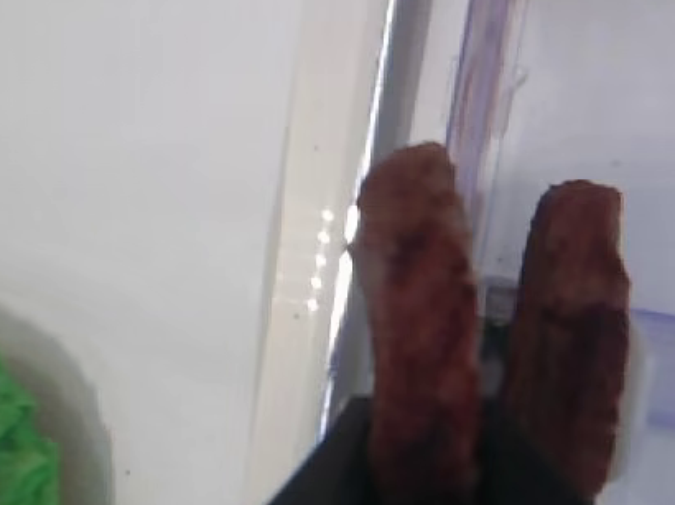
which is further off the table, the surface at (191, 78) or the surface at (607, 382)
the surface at (607, 382)
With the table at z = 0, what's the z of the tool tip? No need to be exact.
about 11 centimetres
